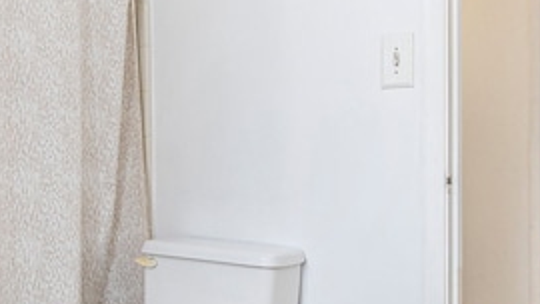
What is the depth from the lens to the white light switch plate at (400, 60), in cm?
156.2
